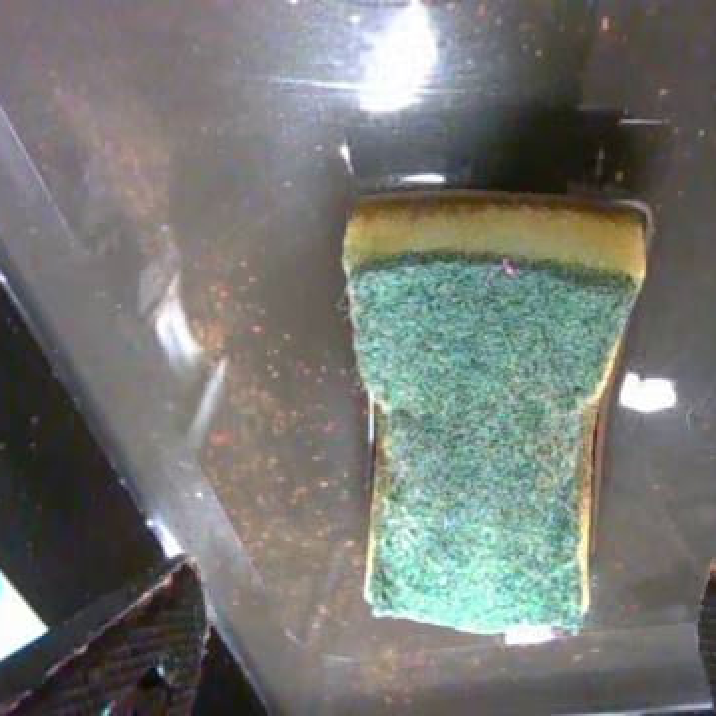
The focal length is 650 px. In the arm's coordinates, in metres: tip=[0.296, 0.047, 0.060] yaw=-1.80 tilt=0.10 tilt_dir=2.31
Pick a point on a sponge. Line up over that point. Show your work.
Sponge: at (498, 277)
Spot straight below the gripper: (461, 430)
Offset right in the image: about 0.006 m
Offset up in the image: about 0.034 m
Image right, in the arm's axes = (cos(yaw), sin(yaw)) = (cos(-1.80), sin(-1.80)) = (-0.227, -0.974)
Image up, in the arm's axes = (-sin(yaw), cos(yaw)) = (0.974, -0.227)
Move = offset right * image right + offset up * image up = 0.006 * (-0.227, -0.974) + 0.034 * (0.974, -0.227) = (0.032, -0.014) m
New position = tip + move = (0.296, 0.047) + (0.032, -0.014) = (0.328, 0.033) m
Length of the move = sqrt(0.032^2 + (-0.014)^2) = 0.035 m
Lined up to begin with (within 0.02 m)? 0.035 >= 0.02, so no
